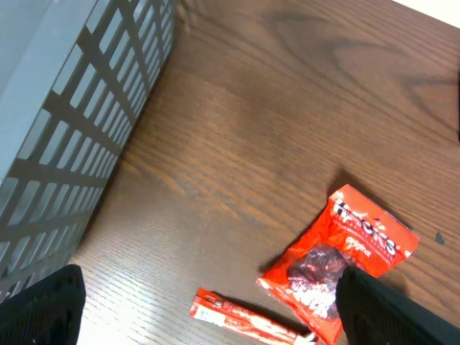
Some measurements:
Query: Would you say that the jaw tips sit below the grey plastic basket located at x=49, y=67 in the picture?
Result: Yes.
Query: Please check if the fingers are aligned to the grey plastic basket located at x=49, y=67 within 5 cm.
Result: No
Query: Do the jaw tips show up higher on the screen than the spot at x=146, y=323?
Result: Yes.
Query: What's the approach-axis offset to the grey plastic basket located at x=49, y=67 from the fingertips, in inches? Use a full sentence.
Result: The forward offset of the grey plastic basket located at x=49, y=67 from the gripper's fingertips along the gripper's pointing direction is 2.2 in.
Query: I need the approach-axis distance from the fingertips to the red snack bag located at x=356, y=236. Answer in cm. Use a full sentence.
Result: Along where the gripper points, the separation between its tips and the red snack bag located at x=356, y=236 is 21.1 cm.
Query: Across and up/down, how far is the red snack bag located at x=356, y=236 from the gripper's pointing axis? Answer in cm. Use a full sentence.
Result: The sideways and vertical offset from the gripper's axis to the red snack bag located at x=356, y=236 is 16.6 cm to the right and 14.5 cm down.
